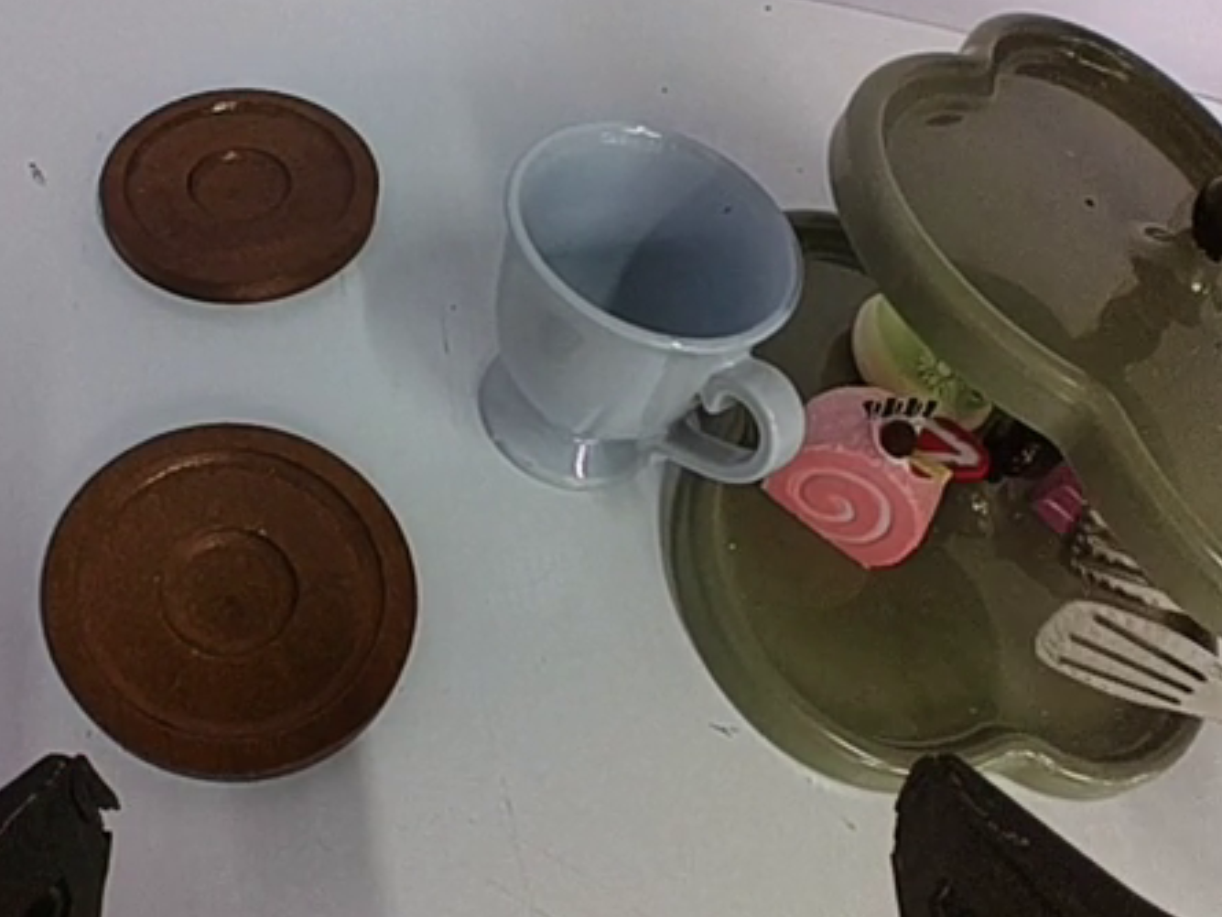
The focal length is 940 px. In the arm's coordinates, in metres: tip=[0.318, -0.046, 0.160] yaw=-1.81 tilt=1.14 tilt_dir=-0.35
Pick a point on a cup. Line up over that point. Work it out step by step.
Cup: pixel (652, 262)
Where the gripper would land: (375, 914)
Gap right in the picture ~ 0.072 m
Gap up in the picture ~ 0.195 m
Picture right, in the arm's axes = (cos(yaw), sin(yaw)) = (cos(-1.81), sin(-1.81)) = (-0.237, -0.972)
Picture up, in the arm's axes = (-sin(yaw), cos(yaw)) = (0.972, -0.237)
Move = gap right * picture right + gap up * picture up = 0.072 * (-0.237, -0.972) + 0.195 * (0.972, -0.237) = (0.172, -0.116) m
Goal = tip + move = (0.318, -0.046) + (0.172, -0.116) = (0.490, -0.162) m
Length of the move = sqrt(0.172**2 + (-0.116)**2) = 0.207 m
Lined up before moving (within 0.02 m)? 0.207 >= 0.02, so no
